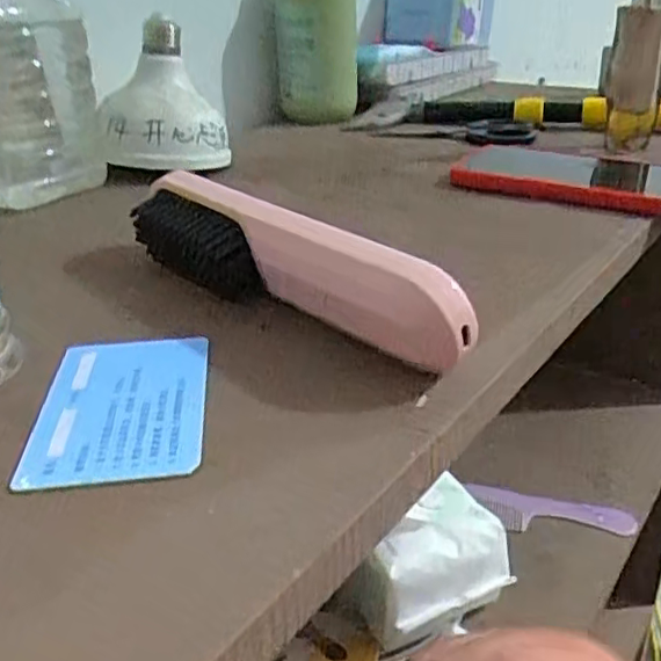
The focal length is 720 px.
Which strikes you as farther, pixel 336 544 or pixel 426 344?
pixel 426 344

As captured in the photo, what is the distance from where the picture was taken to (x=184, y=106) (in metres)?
0.496

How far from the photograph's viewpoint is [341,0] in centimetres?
61.6

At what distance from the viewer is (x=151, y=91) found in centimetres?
49.4

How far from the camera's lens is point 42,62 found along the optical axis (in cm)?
45.8

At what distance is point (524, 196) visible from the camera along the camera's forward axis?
445mm

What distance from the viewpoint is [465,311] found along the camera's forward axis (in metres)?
0.241

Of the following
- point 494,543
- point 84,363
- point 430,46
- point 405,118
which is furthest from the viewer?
point 430,46

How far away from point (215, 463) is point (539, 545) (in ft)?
1.695

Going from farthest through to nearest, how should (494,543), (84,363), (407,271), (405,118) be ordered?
(405,118) → (494,543) → (84,363) → (407,271)

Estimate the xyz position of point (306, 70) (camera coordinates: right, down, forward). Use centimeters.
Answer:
(-2.1, -23.5, 64.6)

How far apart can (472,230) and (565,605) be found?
0.362 m

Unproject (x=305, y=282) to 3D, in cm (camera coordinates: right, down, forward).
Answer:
(-1.0, -1.9, 27.9)

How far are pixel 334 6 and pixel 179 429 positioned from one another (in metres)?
0.494

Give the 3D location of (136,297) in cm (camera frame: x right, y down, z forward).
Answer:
(-8.8, -1.5, 33.1)

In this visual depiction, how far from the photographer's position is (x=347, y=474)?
0.698ft

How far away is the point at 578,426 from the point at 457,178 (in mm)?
448

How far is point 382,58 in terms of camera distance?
67.5 cm

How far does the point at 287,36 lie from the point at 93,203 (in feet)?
0.810

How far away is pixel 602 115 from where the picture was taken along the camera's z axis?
0.589m

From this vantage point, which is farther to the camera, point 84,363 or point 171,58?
point 171,58

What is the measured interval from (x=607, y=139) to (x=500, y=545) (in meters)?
0.352

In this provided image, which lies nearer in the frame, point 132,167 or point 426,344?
point 426,344
